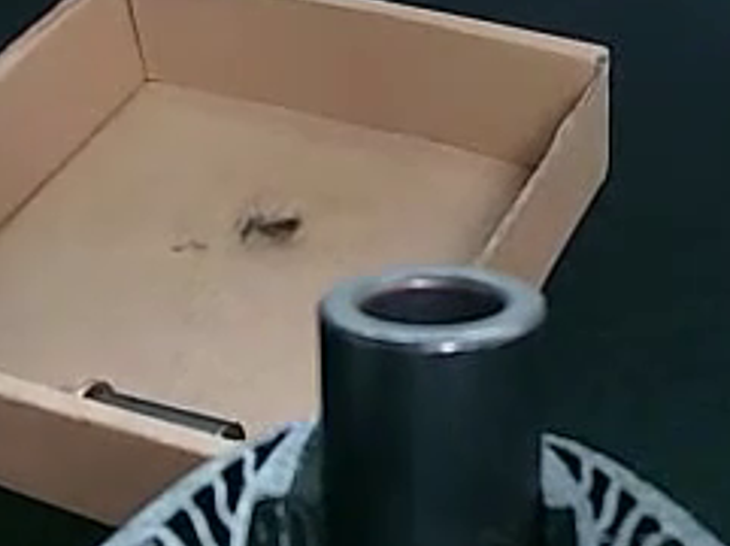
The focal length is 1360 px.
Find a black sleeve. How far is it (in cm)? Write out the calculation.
Location: (425, 489)
Edges: (325, 497), (540, 497)
Apparent size = 540 - 325 = 215 px
Real size: about 1.9 cm
Depth = focal length * real size / apparent size = 1360 * 1.9 / 215 = 12.0 cm
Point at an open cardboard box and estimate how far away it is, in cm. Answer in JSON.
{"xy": [192, 238], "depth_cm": 37.5}
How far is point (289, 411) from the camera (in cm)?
32.5
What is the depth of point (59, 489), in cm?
30.0
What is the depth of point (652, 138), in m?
0.400
